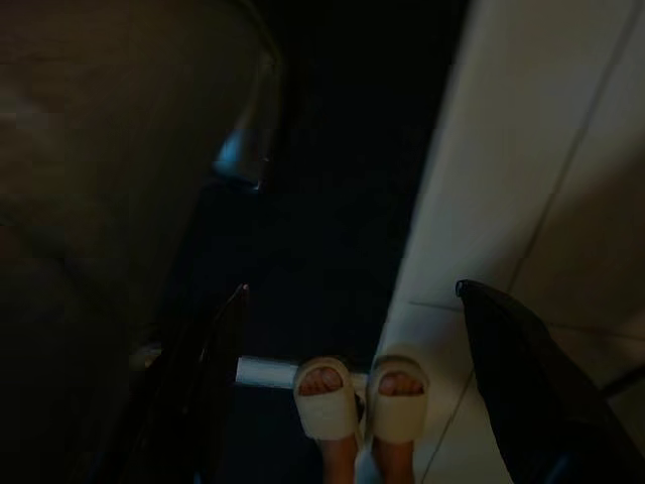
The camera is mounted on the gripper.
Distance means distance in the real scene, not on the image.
spatial distance point (582, 90) to point (504, 280) - 319 mm
point (420, 405) depth estimate - 790 mm
point (482, 112) z distance from camera - 572 mm
point (582, 90) depth estimate - 557 mm
camera range to point (495, 103) - 567 mm
camera depth of point (335, 448) - 791 mm
lens-to-point (504, 280) distance - 706 mm
point (508, 90) distance from lens - 560 mm
